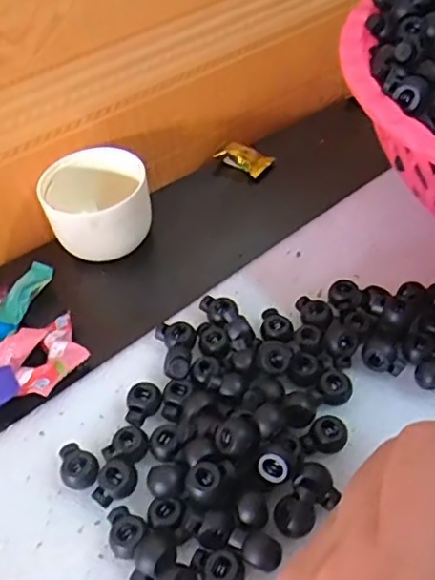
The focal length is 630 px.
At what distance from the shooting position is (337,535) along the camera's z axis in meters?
0.172

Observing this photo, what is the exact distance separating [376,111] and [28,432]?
0.240 m

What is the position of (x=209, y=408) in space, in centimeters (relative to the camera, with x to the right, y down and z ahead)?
(-0.4, 5.9, 31.1)

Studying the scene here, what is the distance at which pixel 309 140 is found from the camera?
0.500m

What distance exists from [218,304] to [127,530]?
0.436ft

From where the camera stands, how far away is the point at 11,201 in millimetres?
419

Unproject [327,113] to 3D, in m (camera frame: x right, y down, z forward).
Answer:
(0.089, -0.143, 0.505)

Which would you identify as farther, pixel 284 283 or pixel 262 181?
pixel 262 181

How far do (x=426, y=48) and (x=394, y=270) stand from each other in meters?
0.128

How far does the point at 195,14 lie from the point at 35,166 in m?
0.150

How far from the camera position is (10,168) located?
0.405m

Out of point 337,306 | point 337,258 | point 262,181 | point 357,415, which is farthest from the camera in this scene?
point 262,181

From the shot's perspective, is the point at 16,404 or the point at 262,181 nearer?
the point at 16,404

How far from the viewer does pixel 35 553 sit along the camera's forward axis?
28.3 cm

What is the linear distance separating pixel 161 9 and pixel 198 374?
0.245 meters

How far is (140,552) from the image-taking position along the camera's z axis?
0.873ft

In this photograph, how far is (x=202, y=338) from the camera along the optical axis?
0.346 m

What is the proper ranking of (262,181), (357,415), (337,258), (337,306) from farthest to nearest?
(262,181)
(337,258)
(337,306)
(357,415)

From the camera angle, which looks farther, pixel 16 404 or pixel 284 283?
pixel 284 283

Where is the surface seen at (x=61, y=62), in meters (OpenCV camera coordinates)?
(-0.096, -0.140, 0.387)

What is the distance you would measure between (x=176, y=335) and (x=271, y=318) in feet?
0.174

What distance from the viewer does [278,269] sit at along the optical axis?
1.276ft

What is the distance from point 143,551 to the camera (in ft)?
0.873
